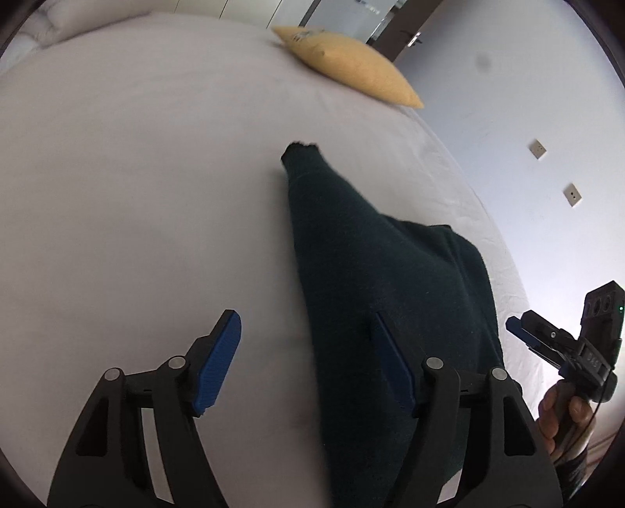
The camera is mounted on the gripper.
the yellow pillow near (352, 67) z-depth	51.7 centimetres
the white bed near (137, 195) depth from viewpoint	20.7 centimetres
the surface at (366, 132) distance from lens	51.4 centimetres
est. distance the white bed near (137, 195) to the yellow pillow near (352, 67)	63.4 centimetres
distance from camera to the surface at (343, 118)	50.5 centimetres
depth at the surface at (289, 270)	24.4 centimetres
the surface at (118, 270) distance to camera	16.7 centimetres
